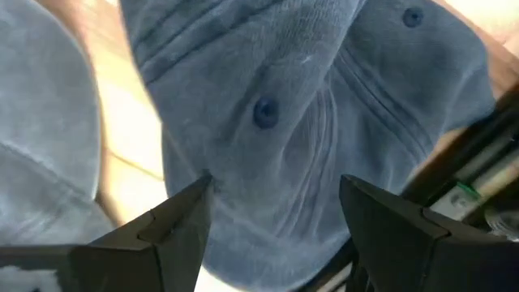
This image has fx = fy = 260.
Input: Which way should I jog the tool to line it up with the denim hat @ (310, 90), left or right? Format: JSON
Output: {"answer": "right"}
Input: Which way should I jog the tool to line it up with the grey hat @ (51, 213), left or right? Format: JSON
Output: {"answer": "left"}
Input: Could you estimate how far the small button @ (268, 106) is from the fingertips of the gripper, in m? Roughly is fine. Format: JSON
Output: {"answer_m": 0.05}
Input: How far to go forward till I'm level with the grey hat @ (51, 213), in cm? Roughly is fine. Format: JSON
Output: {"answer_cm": 4}
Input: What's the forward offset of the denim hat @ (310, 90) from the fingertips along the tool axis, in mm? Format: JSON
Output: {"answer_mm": 40}
